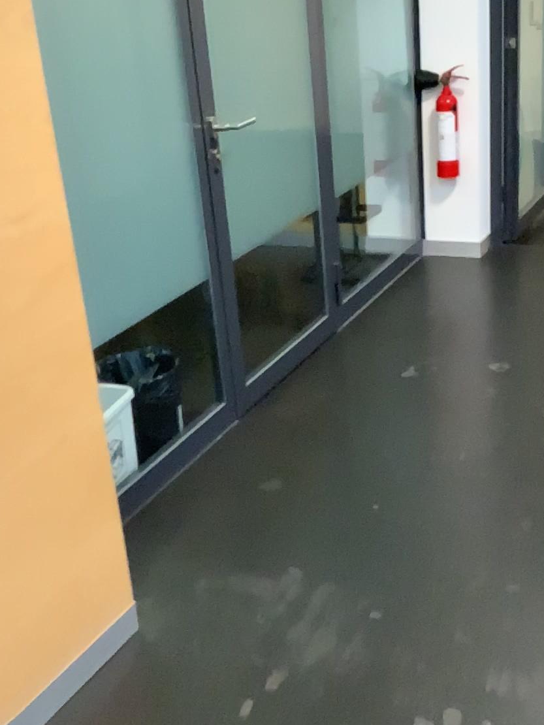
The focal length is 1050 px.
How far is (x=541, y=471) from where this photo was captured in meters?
3.10

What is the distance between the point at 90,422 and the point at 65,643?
487mm

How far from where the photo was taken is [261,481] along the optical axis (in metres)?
3.21

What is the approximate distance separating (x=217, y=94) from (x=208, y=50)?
14cm

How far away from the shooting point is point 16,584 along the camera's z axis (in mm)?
2141

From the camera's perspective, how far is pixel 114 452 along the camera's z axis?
125 inches

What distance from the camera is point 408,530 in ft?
9.39

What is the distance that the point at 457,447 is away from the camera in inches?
130

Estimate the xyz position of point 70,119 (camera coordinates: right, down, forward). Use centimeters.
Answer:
(-52, -63, 276)

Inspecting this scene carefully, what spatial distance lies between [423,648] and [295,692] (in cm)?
32

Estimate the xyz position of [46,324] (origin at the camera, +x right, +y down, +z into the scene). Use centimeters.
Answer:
(-46, -8, 217)

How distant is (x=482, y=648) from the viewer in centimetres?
235

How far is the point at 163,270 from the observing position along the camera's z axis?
3216 millimetres

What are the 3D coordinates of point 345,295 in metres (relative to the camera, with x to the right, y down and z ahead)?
(0.32, -0.29, 4.59)

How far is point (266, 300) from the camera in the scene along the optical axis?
13.5 ft

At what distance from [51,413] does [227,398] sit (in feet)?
4.56
